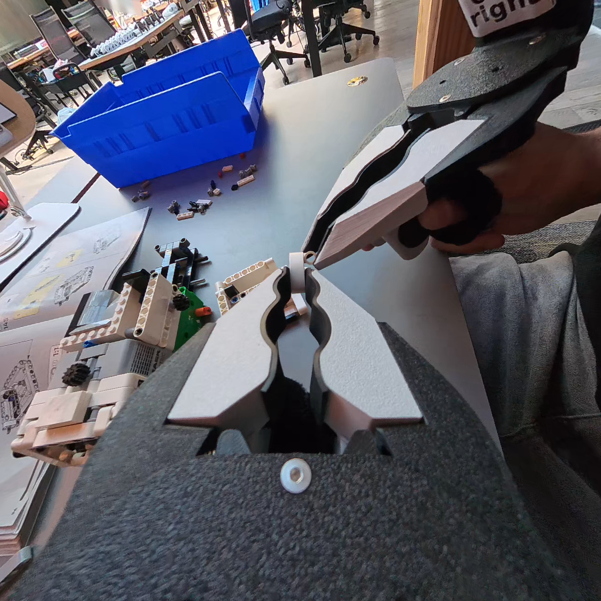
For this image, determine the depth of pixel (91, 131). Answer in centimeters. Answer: 36.6 centimeters
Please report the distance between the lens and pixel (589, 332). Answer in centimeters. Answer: 22.4 centimeters
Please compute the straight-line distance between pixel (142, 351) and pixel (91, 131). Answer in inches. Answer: 15.6 inches
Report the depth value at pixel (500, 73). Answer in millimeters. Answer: 122 millimeters
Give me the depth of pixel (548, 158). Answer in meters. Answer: 0.146 meters
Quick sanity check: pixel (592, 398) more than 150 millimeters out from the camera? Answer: yep
